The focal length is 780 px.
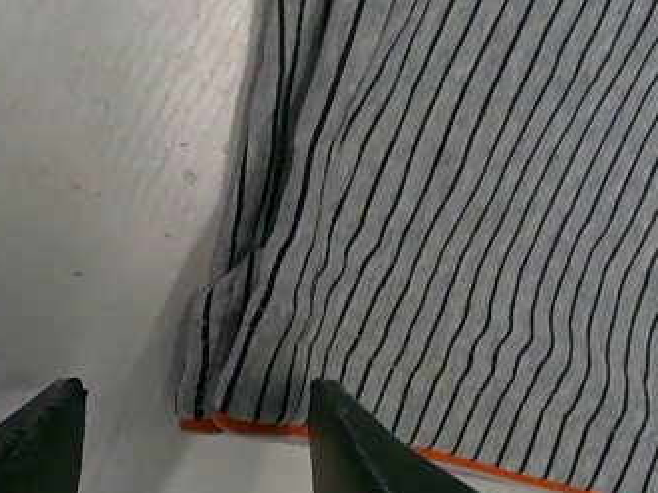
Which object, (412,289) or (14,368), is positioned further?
(412,289)

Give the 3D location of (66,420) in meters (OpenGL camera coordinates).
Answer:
(-0.043, -0.028, -0.122)

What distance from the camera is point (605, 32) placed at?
19.0cm

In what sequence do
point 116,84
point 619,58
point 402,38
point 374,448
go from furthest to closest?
point 619,58, point 402,38, point 116,84, point 374,448

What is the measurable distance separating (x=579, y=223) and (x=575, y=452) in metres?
0.067

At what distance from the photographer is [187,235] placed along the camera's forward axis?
154 millimetres

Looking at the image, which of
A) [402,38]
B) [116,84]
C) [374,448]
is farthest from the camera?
[402,38]

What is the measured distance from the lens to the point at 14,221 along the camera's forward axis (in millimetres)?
138

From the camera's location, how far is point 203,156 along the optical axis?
0.495 feet

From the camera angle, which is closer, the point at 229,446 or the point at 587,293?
the point at 229,446

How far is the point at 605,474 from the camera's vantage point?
0.233 m

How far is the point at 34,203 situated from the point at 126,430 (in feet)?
0.171

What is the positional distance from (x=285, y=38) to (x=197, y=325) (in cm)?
6.0

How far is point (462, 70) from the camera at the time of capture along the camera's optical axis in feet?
0.577

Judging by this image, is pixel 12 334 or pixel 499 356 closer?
pixel 12 334

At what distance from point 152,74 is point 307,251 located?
0.050m

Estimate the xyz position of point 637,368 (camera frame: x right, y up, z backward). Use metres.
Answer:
(0.086, -0.035, -0.228)

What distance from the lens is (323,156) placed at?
0.163 metres

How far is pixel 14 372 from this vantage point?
0.476ft

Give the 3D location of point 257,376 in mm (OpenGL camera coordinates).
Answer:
(-16, -28, -168)

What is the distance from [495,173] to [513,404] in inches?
2.49

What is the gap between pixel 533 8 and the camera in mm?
180
